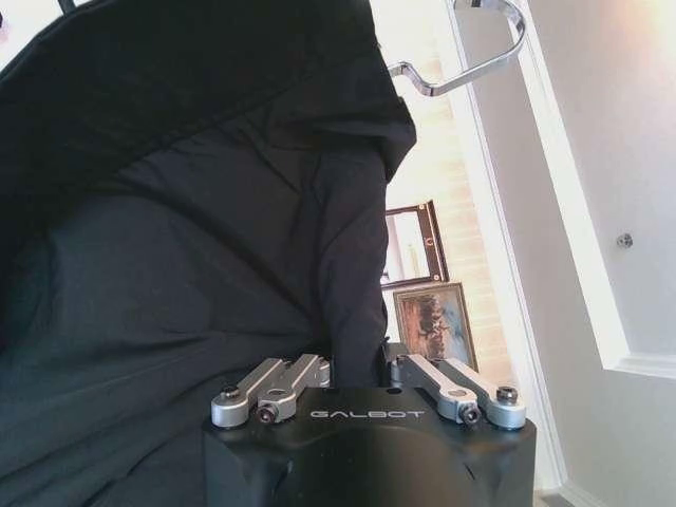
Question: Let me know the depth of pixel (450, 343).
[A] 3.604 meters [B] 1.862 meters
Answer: [A] 3.604 meters

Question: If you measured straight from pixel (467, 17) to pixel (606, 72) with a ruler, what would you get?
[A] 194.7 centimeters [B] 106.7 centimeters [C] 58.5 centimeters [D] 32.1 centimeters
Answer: [A] 194.7 centimeters

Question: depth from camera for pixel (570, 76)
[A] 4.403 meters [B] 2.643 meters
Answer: [B] 2.643 meters

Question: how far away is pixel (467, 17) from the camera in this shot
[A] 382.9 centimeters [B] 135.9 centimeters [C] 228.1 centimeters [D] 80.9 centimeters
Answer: [A] 382.9 centimeters

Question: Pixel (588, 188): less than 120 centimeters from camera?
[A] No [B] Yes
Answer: [A] No

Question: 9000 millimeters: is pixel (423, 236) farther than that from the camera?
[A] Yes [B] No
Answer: [B] No

